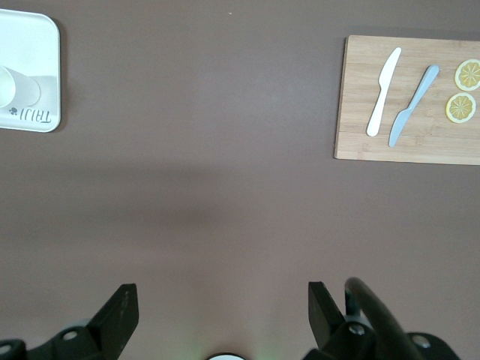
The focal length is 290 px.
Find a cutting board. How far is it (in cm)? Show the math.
Location: (409, 97)
Edge pixels: (406, 162), (412, 38)
Apparent span = √((412 - 406)² + (162 - 38)²) = 124 px
Actual span ≈ 24.0 cm
Distance from the camera = focal length × actual span / apparent span = 290 × 24.0 / 124 = 56.1 cm
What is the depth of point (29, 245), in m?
0.631
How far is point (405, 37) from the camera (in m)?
0.557
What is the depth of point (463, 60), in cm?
56.2
